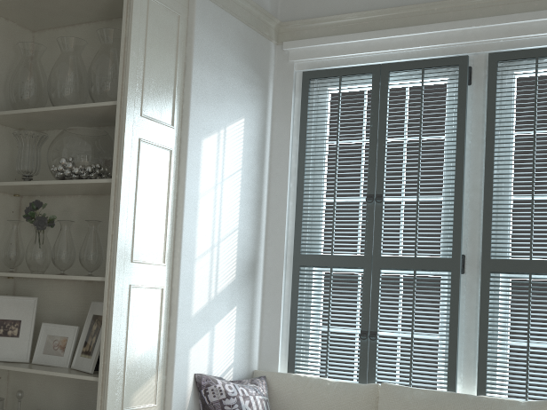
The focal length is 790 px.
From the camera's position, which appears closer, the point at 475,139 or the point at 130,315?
the point at 130,315

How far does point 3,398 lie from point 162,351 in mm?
851

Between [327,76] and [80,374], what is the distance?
195cm

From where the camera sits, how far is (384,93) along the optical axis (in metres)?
3.96

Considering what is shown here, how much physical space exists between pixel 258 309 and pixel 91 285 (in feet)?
3.00

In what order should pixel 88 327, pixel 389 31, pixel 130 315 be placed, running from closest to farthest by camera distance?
pixel 130 315 < pixel 88 327 < pixel 389 31

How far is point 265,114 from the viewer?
418 centimetres

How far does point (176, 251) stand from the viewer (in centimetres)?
347

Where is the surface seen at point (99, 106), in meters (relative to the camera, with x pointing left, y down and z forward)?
(0.73, -0.42, 3.32)

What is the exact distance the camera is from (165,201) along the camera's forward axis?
135 inches

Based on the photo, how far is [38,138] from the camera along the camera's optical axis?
12.0 feet

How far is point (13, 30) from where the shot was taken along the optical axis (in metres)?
3.90

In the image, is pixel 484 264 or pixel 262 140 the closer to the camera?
pixel 484 264

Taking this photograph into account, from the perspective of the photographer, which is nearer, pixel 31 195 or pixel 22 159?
pixel 22 159

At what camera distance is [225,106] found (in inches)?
150

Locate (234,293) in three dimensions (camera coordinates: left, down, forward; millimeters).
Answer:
(191, 437, 3877)

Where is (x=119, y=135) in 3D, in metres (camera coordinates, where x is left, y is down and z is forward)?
(0.63, -0.28, 3.20)

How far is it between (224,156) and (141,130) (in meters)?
0.61

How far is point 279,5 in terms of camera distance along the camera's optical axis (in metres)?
4.32

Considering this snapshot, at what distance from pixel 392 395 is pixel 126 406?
1.26 m

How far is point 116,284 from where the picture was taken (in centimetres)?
311

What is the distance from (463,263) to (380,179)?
57cm

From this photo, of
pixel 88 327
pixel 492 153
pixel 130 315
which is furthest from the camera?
pixel 492 153
